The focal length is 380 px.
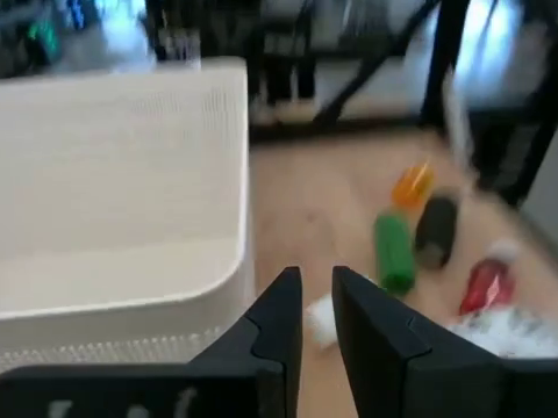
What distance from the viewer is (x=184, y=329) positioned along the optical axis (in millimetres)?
145

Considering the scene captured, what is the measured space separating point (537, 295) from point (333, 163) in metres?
0.334

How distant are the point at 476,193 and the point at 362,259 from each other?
20.8 cm

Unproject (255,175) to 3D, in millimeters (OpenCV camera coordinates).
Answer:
(-38, -53, 603)

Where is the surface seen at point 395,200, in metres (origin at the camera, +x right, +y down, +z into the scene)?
(0.160, -0.012, 0.517)

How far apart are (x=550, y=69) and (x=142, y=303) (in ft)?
2.565

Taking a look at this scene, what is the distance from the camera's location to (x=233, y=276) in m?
0.143

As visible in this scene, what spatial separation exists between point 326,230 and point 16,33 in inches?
159.26

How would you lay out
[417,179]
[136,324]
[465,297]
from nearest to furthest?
[136,324] < [465,297] < [417,179]

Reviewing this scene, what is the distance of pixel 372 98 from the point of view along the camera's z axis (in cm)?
75.9

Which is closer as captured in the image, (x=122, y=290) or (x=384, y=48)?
(x=122, y=290)

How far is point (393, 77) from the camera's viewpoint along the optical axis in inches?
33.49

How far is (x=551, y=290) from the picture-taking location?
377mm

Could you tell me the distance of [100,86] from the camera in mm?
358

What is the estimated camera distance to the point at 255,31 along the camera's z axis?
1.446ft

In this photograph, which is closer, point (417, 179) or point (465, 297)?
point (465, 297)

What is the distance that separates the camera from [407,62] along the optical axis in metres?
0.921

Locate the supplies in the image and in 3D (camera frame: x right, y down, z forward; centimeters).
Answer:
(393, 249), at (12.1, 4.2, 39.6)
